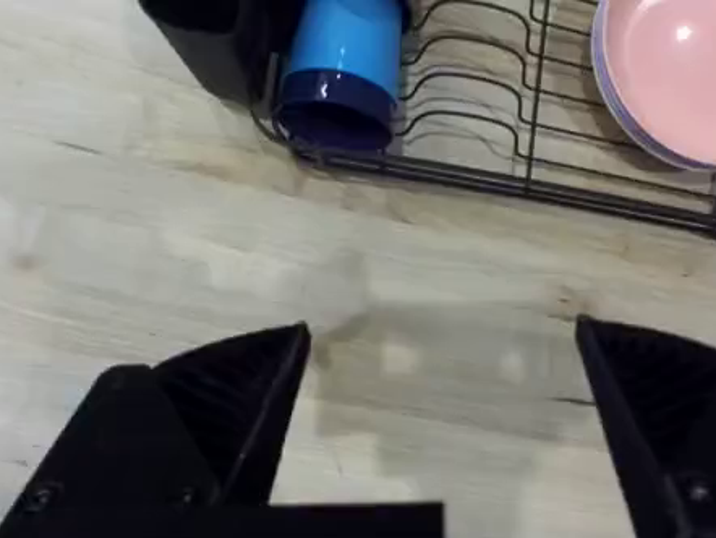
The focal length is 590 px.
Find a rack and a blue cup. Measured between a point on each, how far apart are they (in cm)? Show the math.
Rack: at (509, 132), depth ~ 45.1 cm
Blue cup: at (339, 89), depth ~ 34.1 cm
Difference across the image ~ 11.2 cm
Depth difference = 45.1 - 34.1 = 11.0 cm
Distance = sqrt(difference across the image**2 + depth difference**2) = sqrt(11.2**2 + 11.0**2) = 15.7 cm
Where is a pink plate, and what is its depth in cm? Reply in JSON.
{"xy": [713, 62], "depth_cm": 44.0}
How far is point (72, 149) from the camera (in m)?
0.41
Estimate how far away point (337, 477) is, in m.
0.41
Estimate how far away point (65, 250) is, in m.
0.40
